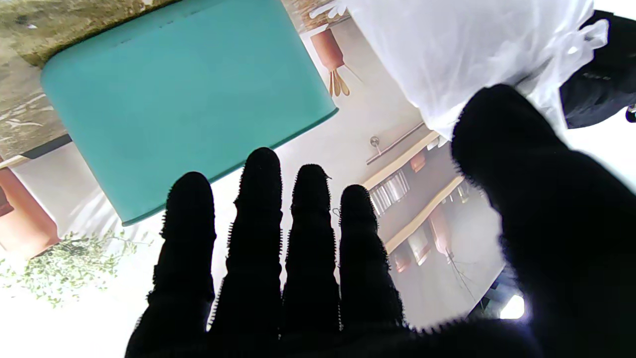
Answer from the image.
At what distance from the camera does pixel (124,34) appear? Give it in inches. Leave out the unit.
8.6
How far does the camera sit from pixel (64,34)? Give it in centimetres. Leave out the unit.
19.3
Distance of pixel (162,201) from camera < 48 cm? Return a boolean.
True
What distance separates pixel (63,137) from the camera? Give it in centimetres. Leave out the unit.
46.7
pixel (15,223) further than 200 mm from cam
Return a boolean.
True
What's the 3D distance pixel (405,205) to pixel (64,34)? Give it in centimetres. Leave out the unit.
82.8
